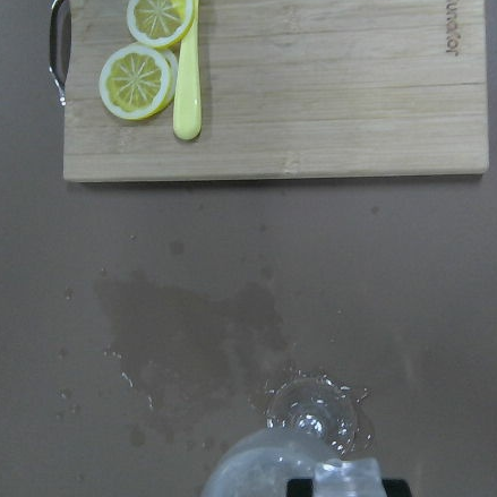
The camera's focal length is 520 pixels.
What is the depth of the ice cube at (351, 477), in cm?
15.8
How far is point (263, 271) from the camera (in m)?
0.411
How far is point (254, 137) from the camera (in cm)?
40.2
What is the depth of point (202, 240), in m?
0.420
